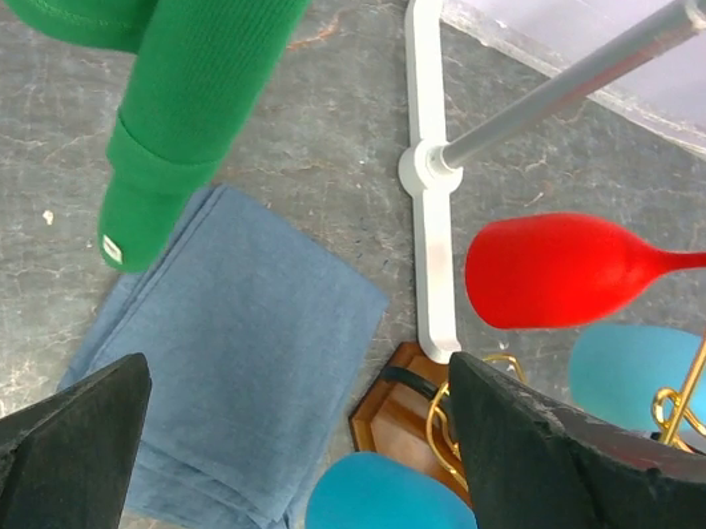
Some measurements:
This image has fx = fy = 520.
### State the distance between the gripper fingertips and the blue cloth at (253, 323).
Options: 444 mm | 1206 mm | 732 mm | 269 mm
269 mm

